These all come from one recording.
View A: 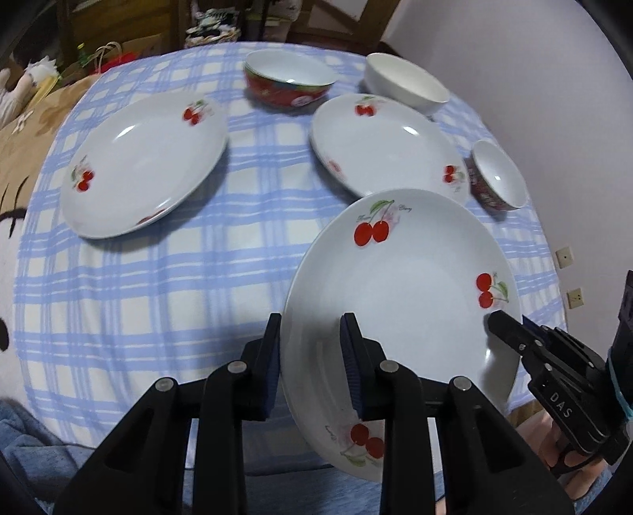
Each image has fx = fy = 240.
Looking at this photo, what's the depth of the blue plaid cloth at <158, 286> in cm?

15.9 centimeters.

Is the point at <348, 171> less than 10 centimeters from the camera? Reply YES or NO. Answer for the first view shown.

NO.

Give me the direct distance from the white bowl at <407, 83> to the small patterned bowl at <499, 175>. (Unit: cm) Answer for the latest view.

20.9 centimeters.

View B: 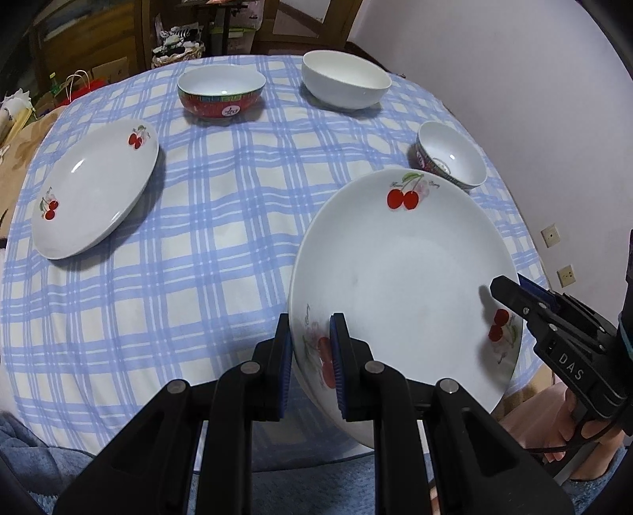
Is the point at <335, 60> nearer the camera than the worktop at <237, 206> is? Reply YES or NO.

NO.

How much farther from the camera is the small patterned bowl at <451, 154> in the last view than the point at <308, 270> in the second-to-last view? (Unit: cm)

18.0 centimeters.

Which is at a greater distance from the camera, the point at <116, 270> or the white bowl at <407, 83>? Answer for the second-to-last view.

The white bowl at <407, 83>.

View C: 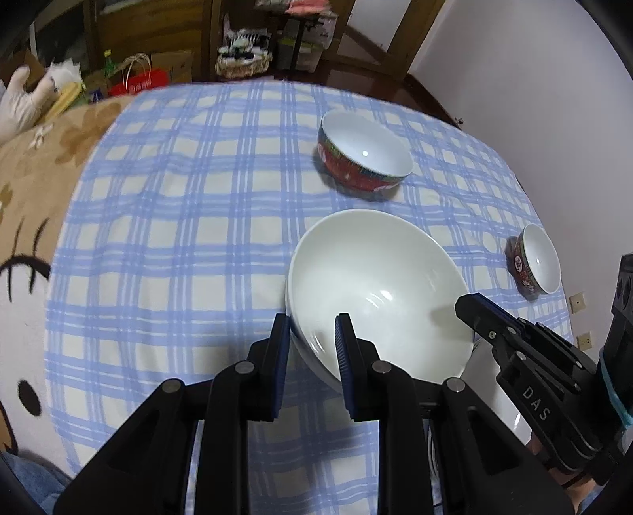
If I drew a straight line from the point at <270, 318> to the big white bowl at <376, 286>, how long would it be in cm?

8.6 centimeters.

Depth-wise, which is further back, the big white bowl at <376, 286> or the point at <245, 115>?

The point at <245, 115>.

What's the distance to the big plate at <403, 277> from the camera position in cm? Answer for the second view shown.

15.8 centimeters.

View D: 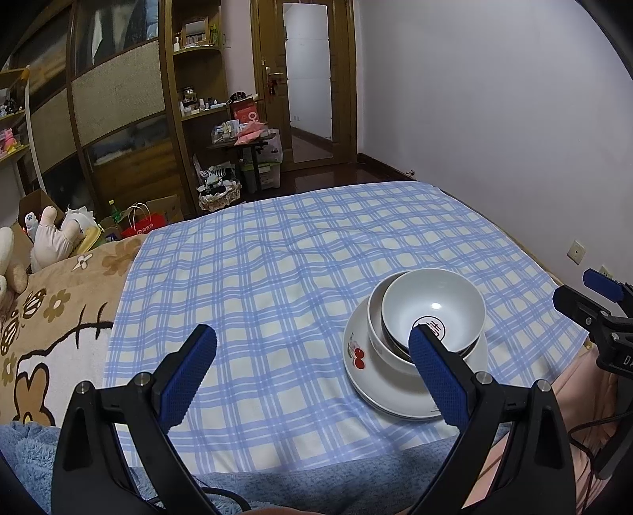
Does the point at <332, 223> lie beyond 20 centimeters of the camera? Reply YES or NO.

YES.

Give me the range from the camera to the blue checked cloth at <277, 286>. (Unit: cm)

38.3 centimeters.

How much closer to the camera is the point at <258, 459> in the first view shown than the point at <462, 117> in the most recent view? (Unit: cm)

93.1 centimeters.

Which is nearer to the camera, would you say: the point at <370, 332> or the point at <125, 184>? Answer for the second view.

The point at <370, 332>.

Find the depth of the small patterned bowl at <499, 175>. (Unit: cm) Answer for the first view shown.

28.5 centimeters.

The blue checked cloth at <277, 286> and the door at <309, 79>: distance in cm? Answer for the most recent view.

210.7 centimeters.

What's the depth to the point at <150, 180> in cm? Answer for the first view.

18.4 centimeters.

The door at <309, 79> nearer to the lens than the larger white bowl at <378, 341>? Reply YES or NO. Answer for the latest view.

NO.

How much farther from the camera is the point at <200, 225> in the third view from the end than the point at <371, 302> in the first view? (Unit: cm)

5.2 centimeters.

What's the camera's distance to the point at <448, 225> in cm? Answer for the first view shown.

15.9 centimeters.

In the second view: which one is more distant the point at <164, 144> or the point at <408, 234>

The point at <164, 144>.

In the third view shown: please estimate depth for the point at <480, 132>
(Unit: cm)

110.9 centimeters.

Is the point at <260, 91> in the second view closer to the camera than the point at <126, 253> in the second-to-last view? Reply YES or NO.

NO.

